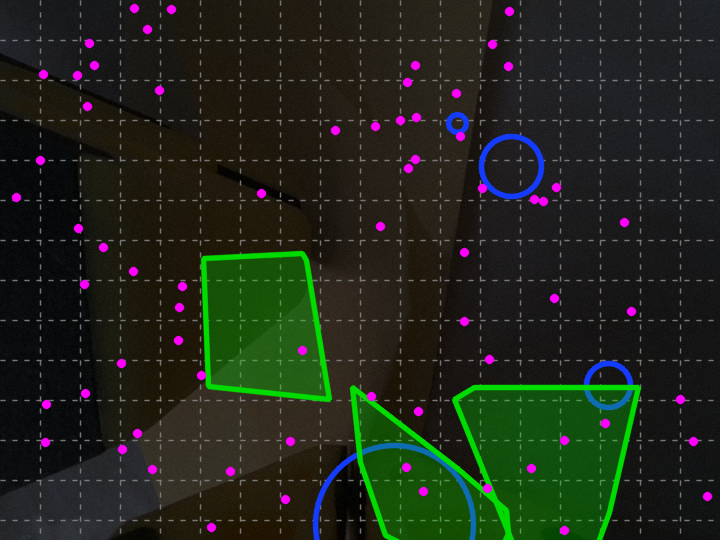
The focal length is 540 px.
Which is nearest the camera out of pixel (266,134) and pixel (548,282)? pixel (548,282)
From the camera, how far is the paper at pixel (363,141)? ~0.09 m
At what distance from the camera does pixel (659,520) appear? ~0.07 m
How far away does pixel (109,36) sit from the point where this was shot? ~0.13 m
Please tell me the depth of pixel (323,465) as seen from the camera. ~0.08 m
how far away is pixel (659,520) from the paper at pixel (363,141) ~0.07 m
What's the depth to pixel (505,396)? ~0.08 m
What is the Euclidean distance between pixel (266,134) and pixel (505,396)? ~0.06 m
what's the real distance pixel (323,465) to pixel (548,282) ~0.04 m
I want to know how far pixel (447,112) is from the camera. ~0.08 m
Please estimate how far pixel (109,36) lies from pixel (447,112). ~0.10 m
